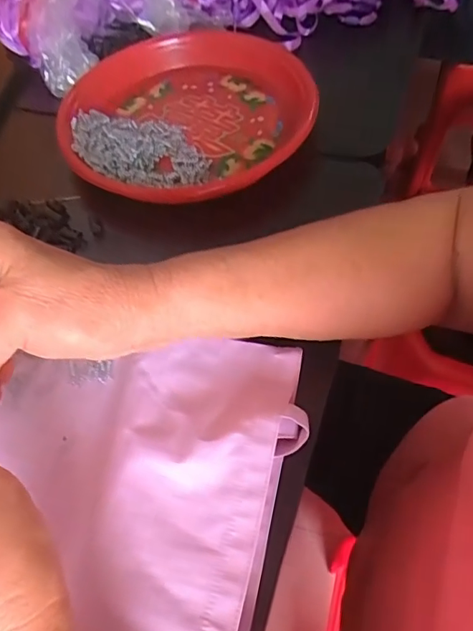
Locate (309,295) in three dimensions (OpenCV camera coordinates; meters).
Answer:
(0.042, -0.011, 0.298)

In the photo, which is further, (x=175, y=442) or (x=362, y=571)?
(x=362, y=571)

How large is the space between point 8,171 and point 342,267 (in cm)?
53.1

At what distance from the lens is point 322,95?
1.36 metres

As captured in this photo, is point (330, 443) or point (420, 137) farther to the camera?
point (420, 137)

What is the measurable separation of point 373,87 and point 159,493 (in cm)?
129.0

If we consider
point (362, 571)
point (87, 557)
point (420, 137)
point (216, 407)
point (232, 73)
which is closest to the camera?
point (87, 557)

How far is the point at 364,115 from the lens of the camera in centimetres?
145.9

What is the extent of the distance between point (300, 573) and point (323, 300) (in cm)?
81.5

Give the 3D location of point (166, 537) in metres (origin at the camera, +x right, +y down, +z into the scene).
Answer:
(-0.039, 0.123, 0.268)

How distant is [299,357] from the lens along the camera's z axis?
0.34 metres

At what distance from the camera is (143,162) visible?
0.47m

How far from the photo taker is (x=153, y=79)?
22.19 inches

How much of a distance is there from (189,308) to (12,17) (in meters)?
0.46

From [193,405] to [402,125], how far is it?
56.05 inches

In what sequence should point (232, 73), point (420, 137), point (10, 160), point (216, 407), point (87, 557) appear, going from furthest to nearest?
point (420, 137), point (10, 160), point (232, 73), point (216, 407), point (87, 557)

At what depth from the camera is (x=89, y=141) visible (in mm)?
475

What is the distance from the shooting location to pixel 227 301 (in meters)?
0.28

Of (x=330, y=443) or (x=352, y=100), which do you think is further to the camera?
(x=352, y=100)

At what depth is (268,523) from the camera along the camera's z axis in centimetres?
28.2

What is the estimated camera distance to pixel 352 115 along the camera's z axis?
1458mm

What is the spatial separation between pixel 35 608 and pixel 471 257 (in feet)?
0.96

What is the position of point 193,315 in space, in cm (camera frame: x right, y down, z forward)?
(-2.3, 0.1, 27.5)
